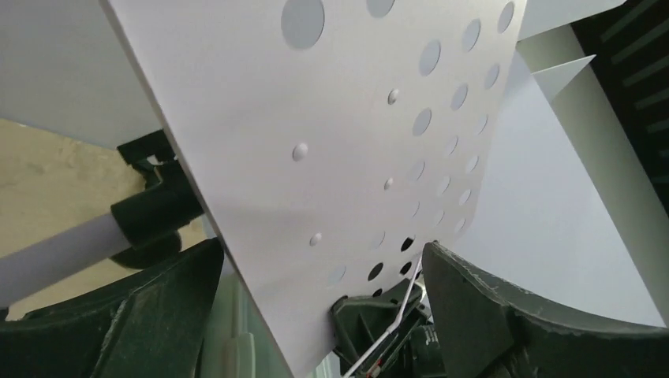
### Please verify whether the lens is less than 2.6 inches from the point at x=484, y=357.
no

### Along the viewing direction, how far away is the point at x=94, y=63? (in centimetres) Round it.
45 centimetres

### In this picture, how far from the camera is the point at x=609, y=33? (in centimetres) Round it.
211 centimetres

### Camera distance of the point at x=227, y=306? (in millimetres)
683 millimetres

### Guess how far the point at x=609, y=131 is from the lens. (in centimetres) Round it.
211 centimetres

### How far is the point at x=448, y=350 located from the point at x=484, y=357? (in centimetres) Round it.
3 centimetres

